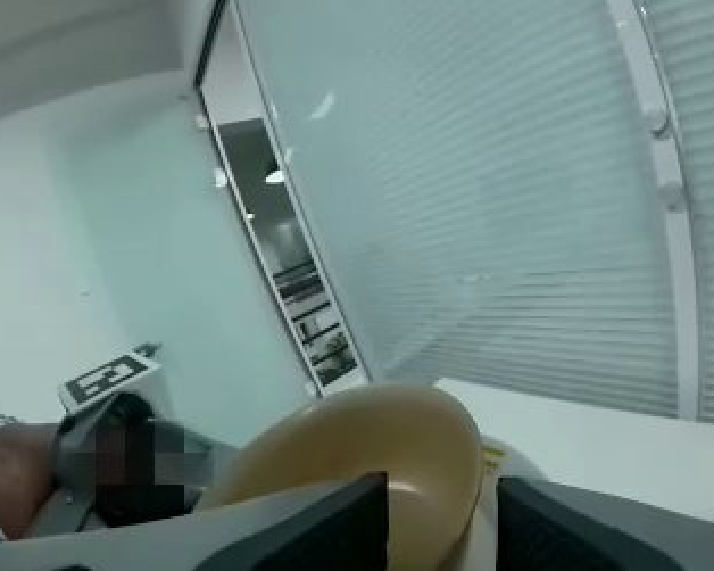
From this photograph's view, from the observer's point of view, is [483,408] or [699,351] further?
[483,408]

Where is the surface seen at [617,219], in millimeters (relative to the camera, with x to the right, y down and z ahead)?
(380, -105, 412)

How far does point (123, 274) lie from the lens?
1.74m

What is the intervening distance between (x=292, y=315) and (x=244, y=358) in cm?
49.1

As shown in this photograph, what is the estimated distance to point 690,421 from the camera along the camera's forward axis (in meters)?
0.32

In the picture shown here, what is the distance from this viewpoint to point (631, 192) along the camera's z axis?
1.251 feet

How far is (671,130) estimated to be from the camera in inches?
11.31

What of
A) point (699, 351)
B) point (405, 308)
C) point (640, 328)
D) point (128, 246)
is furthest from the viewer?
point (128, 246)

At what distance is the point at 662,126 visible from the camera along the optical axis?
0.951ft

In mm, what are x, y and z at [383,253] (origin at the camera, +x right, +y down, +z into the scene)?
(70, -88, 942)

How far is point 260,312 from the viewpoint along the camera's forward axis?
204.6 centimetres

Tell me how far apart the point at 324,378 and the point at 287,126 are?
1.78 metres

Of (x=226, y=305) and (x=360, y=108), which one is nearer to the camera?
(x=360, y=108)

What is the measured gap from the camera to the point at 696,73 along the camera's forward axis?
0.25 meters

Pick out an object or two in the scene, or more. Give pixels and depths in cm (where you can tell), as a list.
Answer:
- table (690, 476): 25.4 cm
- bowl (426, 456)

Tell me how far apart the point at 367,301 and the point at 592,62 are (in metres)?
0.89

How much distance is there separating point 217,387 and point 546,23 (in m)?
2.09

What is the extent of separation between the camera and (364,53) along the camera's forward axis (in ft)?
2.33
